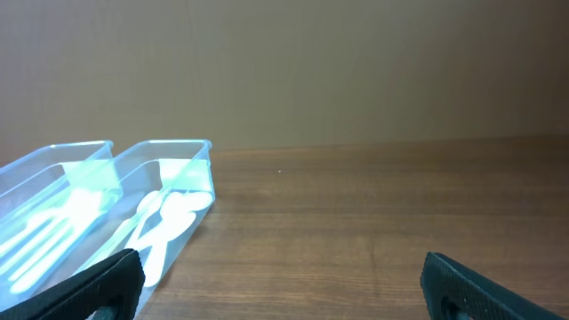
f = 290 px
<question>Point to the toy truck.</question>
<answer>can't see any toy truck</answer>
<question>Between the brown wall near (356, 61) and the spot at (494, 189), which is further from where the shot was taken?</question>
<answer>brown wall near (356, 61)</answer>
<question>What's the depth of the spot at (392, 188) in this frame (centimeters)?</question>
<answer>45.4</answer>
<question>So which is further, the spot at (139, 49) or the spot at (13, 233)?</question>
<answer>spot at (139, 49)</answer>
